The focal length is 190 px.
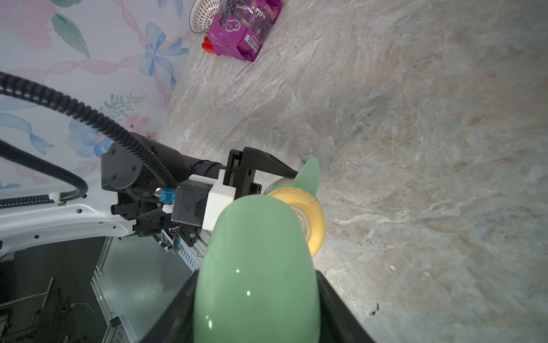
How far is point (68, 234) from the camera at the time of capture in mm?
333

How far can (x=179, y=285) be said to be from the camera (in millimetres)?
546

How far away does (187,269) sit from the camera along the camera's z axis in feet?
1.758

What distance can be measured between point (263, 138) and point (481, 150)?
0.361m

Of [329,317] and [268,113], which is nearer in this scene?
[329,317]

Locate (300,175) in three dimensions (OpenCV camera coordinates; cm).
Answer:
(3.6, 0.3, 17.9)

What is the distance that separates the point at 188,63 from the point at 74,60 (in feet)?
0.933

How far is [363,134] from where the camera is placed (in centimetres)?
34.8

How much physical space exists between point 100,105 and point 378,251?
31.10 inches

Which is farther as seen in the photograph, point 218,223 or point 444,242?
point 444,242

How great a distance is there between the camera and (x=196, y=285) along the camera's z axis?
3.16 inches

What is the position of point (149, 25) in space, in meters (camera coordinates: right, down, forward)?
(-0.344, -0.415, 0.585)

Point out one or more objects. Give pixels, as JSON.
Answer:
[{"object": "green dome cap", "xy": [257, 267]}]

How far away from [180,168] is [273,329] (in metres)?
0.207

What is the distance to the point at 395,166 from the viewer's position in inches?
12.58

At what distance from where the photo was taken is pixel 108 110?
1.956ft

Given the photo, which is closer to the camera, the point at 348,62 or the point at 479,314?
the point at 479,314

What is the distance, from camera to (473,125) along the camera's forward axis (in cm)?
27.7
